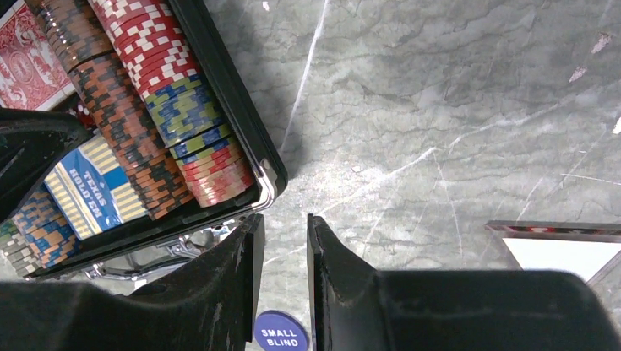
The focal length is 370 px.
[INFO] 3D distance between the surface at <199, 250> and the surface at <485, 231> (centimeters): 19.7
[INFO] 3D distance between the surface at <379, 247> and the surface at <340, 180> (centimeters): 5.2
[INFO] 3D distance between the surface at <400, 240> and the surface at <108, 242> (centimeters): 22.3
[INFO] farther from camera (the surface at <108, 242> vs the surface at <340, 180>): surface at <108, 242>
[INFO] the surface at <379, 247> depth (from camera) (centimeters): 24.1
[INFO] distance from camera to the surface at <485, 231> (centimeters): 21.4
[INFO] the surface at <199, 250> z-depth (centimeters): 27.5
